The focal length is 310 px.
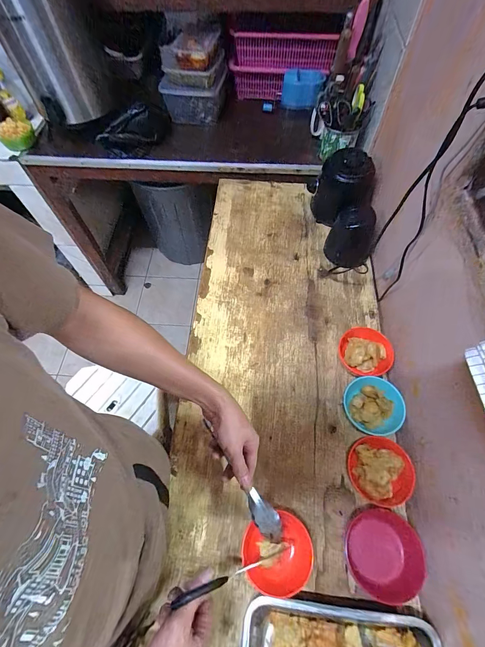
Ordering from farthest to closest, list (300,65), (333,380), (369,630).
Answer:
(300,65), (333,380), (369,630)

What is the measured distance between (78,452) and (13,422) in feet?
0.256

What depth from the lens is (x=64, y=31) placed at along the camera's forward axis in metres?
0.828

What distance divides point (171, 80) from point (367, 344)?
3.338 ft

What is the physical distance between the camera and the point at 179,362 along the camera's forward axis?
0.460 m

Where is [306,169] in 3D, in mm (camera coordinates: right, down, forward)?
(194, -465, 934)

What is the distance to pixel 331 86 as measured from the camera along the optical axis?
2.726 ft

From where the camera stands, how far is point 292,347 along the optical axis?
2.311 ft

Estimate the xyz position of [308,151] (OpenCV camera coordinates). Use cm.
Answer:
(26.1, -68.0, 122.7)

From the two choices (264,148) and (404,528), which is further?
(264,148)

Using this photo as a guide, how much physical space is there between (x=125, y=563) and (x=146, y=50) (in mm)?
1310

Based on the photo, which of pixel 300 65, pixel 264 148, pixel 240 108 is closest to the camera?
pixel 300 65

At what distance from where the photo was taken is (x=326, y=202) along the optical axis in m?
0.849

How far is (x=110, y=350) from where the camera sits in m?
0.423

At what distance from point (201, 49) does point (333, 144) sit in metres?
0.476

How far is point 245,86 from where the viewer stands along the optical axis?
3.472ft

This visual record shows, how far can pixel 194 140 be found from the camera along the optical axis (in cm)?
112.1

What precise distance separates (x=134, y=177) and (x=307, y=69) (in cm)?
67.3

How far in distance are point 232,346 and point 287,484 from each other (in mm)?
300

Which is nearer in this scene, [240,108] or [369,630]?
[369,630]

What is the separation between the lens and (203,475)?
22.86 inches

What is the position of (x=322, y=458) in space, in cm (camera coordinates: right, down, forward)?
(15.4, 25.9, 59.2)

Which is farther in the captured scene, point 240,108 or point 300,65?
point 240,108
